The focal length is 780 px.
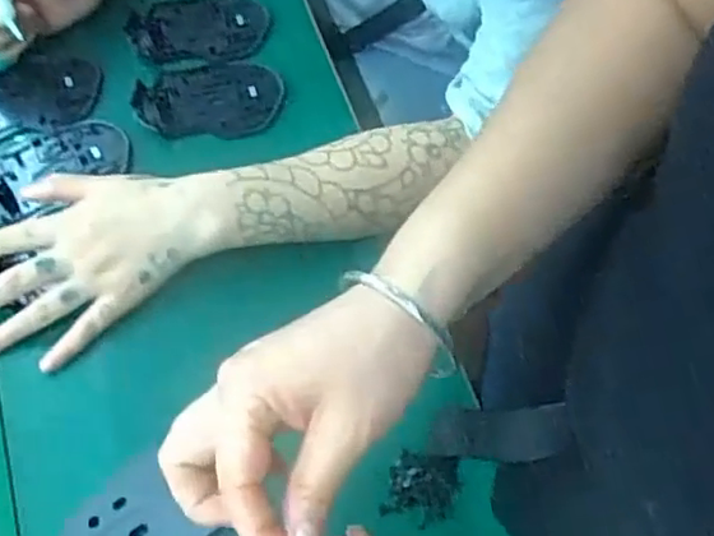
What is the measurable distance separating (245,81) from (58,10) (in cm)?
16.1

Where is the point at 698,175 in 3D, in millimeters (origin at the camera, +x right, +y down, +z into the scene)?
(119, -32, 272)

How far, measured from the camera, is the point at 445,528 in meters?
0.49

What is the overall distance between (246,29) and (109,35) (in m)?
0.11

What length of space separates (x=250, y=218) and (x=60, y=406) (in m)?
0.17

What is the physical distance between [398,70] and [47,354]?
503 millimetres

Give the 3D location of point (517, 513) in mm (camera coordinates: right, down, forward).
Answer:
(84, 129, 412)

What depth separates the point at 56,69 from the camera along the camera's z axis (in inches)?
24.87

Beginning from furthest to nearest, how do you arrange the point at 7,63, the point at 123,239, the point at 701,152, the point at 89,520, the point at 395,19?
the point at 395,19 → the point at 7,63 → the point at 123,239 → the point at 89,520 → the point at 701,152

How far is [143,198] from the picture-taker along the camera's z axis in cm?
52.9

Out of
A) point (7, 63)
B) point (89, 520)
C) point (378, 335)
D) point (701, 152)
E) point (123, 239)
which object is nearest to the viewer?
point (701, 152)

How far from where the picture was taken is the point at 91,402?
51.0 centimetres

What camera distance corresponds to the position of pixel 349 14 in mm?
851

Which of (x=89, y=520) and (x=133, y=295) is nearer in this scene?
(x=89, y=520)

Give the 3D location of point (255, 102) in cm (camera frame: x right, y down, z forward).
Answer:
(-8.2, -13.3, 62.9)

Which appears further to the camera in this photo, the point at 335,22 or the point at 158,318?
the point at 335,22

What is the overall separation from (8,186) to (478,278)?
0.40 metres

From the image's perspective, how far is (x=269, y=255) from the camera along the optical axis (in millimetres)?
551

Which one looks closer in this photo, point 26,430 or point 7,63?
point 26,430

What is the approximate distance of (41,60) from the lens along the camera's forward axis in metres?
0.63

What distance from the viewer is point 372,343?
0.985 ft

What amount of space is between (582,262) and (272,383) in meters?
0.18

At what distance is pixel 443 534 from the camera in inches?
19.18
